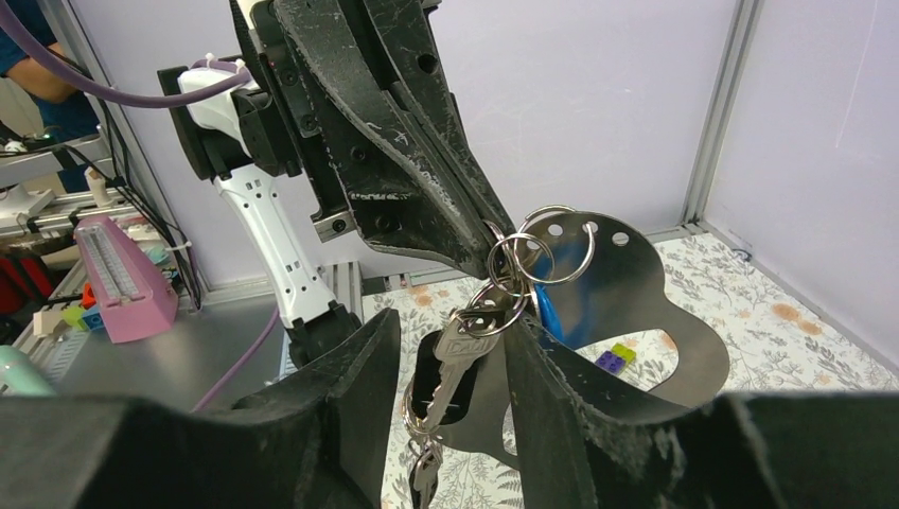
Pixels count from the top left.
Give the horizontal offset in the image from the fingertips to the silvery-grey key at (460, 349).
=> Right 0.3 centimeters.
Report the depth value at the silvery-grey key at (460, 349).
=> 15.0 centimeters.
